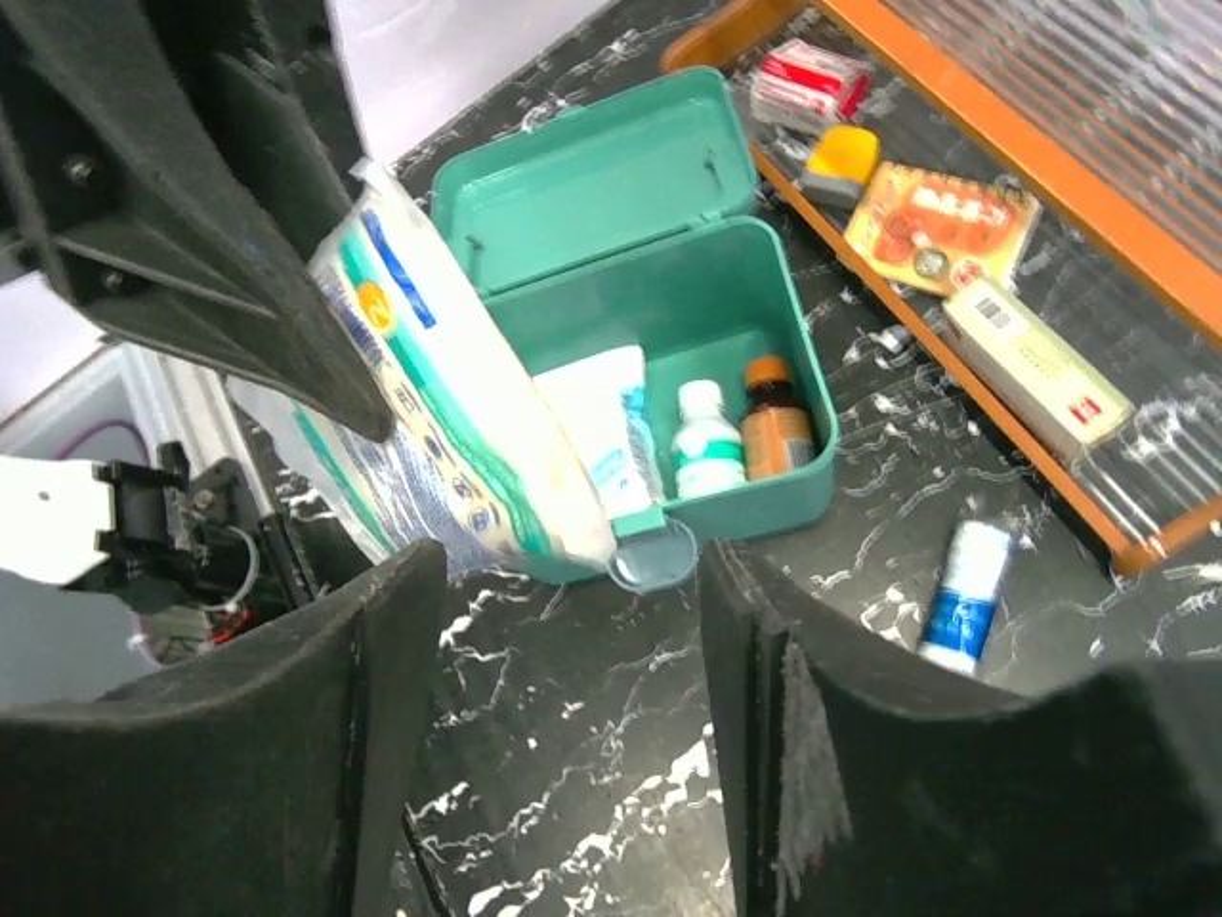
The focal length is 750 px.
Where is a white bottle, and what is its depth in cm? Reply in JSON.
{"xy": [707, 447], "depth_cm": 46.6}
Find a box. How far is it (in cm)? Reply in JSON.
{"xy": [1037, 373], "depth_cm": 41.0}
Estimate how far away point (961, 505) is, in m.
0.46
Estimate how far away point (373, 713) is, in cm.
10.1
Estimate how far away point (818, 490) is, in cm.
40.8
